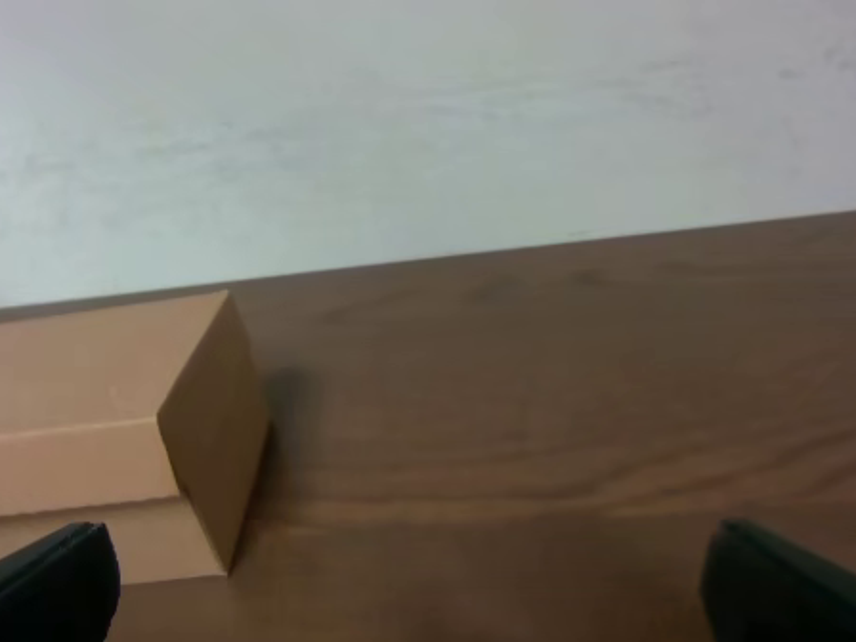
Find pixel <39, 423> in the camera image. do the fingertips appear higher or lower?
lower
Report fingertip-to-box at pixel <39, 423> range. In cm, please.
23.3
